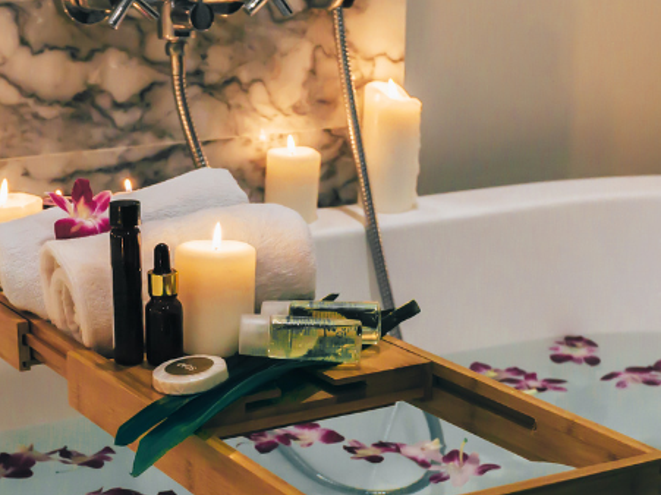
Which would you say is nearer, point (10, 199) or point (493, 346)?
point (10, 199)

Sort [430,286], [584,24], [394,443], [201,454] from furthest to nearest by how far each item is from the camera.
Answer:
[584,24] > [430,286] > [394,443] > [201,454]

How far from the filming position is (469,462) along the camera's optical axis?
159 cm

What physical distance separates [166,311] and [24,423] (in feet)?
1.85

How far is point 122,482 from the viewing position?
155 centimetres

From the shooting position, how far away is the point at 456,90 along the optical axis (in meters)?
2.23

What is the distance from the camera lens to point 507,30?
2.26 metres

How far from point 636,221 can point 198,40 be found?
717 millimetres

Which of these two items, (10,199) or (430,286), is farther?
(430,286)

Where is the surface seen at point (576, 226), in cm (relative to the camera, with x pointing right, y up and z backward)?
(35, 3, -210)

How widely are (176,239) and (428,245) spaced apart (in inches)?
27.3

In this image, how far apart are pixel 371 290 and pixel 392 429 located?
0.28 m

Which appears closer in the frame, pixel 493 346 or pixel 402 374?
pixel 402 374

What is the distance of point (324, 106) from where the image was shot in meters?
2.01

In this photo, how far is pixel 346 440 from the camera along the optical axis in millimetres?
1661

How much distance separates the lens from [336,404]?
1173 millimetres

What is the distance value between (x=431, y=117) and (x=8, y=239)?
3.16ft

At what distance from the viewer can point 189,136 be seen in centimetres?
179

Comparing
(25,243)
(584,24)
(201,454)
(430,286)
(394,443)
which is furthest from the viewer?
(584,24)

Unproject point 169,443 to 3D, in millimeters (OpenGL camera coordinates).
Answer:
(-124, -151, -1066)

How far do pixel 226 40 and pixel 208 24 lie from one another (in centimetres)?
11

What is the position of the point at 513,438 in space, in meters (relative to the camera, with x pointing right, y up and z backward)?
(0.15, -0.16, -1.17)

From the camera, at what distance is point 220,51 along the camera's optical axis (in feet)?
6.20
